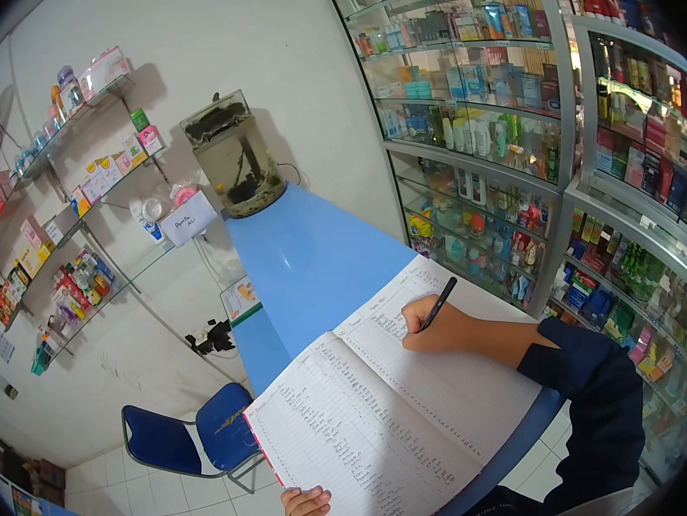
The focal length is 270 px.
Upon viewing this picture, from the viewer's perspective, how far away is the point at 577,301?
713 mm

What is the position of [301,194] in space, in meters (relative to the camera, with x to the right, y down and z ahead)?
(-0.159, -0.243, 0.983)

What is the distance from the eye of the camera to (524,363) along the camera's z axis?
243 millimetres

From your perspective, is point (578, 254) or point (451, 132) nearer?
point (578, 254)

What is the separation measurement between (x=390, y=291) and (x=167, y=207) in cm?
84.4

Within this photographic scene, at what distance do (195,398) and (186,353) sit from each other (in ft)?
1.67

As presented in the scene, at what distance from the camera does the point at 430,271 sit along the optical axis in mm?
435

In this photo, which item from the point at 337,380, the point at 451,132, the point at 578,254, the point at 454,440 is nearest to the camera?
the point at 454,440

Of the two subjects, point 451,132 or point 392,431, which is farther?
point 451,132

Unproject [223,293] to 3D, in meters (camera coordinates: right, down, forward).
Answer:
(-0.555, 0.166, 1.132)

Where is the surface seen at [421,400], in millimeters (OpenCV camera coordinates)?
(98, 176, 284)

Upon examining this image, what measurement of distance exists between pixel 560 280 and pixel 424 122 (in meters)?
0.95

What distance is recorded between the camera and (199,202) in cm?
77.5

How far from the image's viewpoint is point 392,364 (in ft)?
1.11

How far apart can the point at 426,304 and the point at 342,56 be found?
1.28 meters

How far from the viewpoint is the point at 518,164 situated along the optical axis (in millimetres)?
978

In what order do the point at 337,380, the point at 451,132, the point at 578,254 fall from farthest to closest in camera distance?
the point at 451,132
the point at 578,254
the point at 337,380

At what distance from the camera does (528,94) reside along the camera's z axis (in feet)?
2.31

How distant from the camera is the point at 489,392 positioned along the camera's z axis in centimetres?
26.0

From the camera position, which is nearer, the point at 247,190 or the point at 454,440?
the point at 454,440

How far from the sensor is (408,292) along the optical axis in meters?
0.42

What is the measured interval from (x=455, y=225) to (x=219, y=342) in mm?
1572

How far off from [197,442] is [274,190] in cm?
128.8
